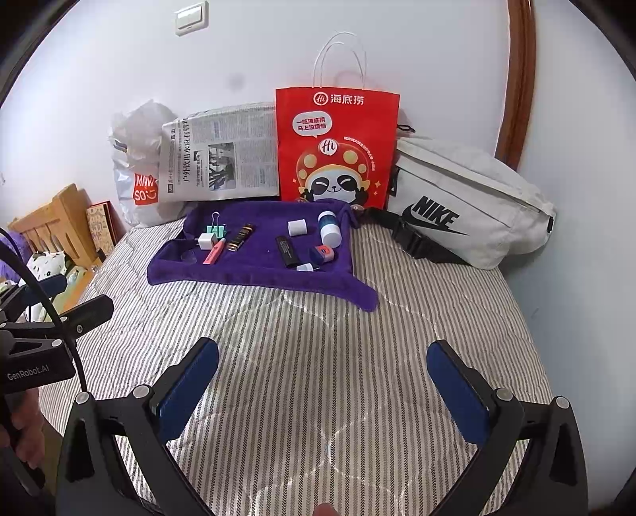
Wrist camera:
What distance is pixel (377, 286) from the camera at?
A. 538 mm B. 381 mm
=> B. 381 mm
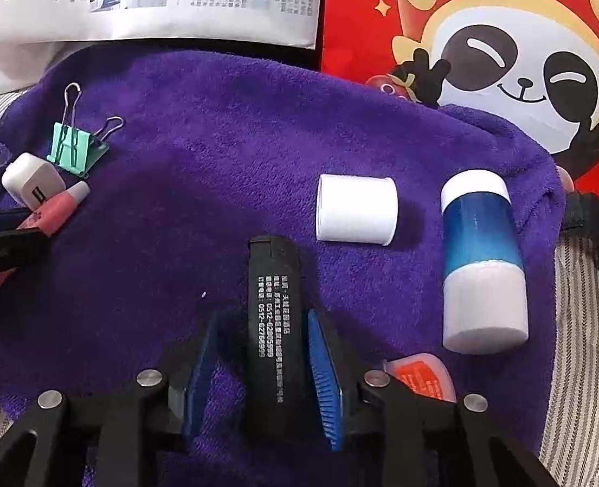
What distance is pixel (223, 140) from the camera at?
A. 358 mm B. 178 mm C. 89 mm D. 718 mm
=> B. 178 mm
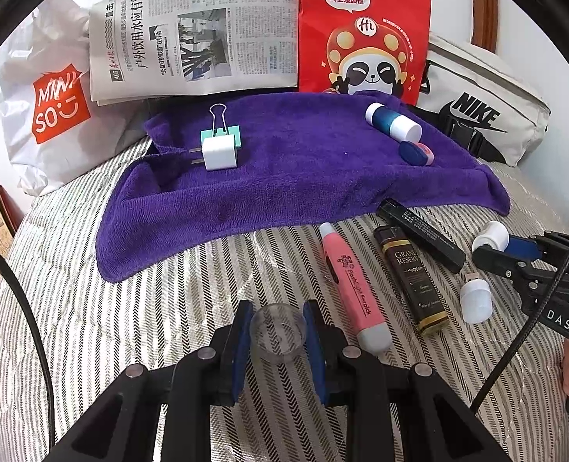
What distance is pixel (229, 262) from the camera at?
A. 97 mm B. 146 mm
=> B. 146 mm
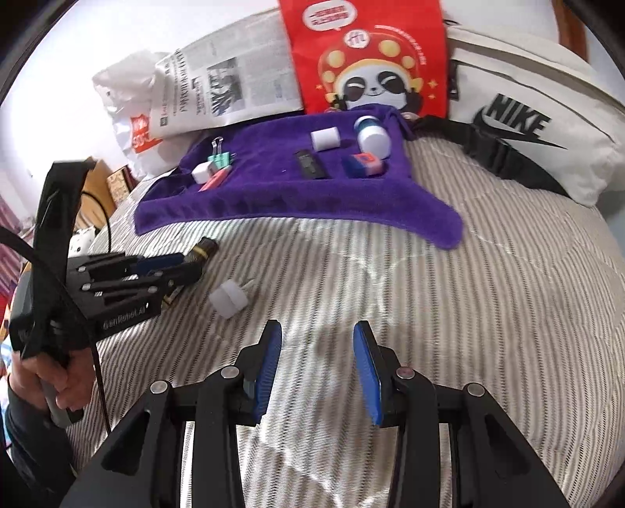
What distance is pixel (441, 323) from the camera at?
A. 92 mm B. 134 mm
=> B. 134 mm
